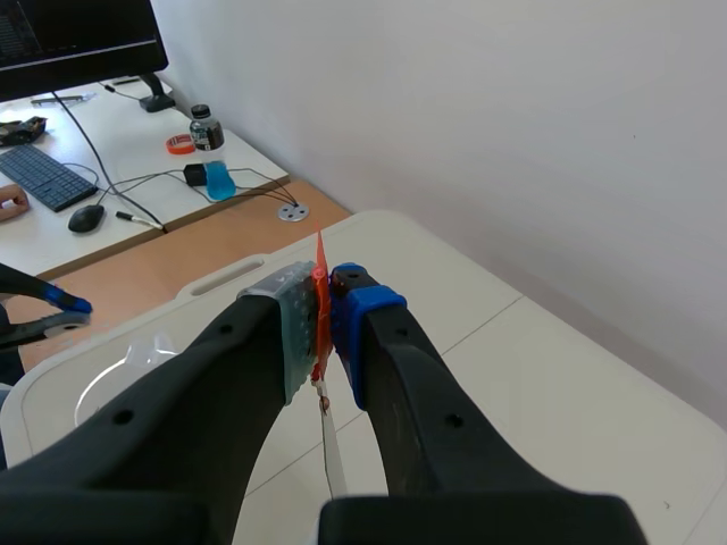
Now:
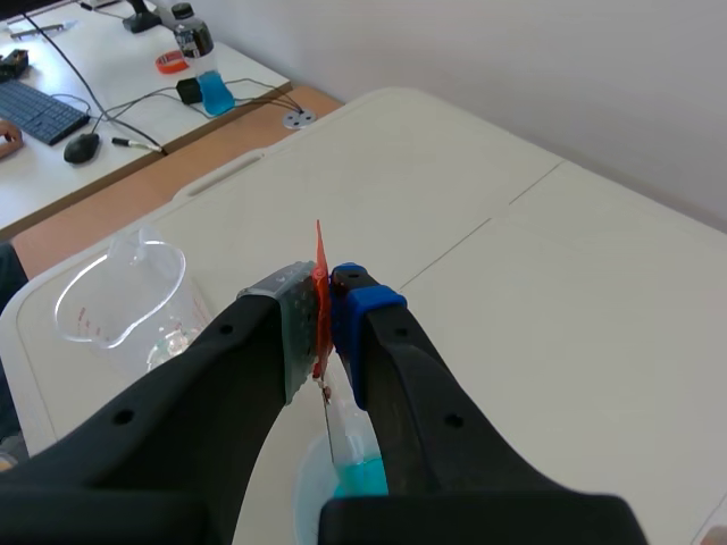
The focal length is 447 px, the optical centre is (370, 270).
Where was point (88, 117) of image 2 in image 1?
[95, 189]
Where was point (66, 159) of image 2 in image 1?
[70, 228]
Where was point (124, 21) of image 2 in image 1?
[141, 100]
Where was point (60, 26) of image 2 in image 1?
[80, 97]
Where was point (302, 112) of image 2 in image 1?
[297, 206]
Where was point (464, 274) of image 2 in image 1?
hidden
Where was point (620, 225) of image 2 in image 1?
[565, 360]
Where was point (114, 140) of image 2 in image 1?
[118, 213]
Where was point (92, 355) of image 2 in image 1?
hidden
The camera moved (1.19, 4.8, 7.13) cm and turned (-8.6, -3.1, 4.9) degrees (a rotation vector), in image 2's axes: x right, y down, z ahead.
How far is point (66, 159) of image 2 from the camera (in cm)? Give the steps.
In image 1: (70, 228)
Lens distortion: small
Without the rotation = (70, 228) rotated by (8.6, 3.1, -4.9) degrees = (93, 186)
Disparity in x = 93 − 66 = 27 px
Pixels from centre = 93 − 370 = -277 px
Depth = (focal length × move right − pixels from centre × move ahead) ÷ disparity = (447 × 1.19 − (-277) × 7.13) ÷ 27 = (531.93 − (-1975.01)) ÷ 27 = 2506.94 ÷ 27 = 92.8 cm
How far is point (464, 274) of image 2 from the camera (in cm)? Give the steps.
In image 1: hidden, so can't triangulate
Depth ≈ 39.2 cm
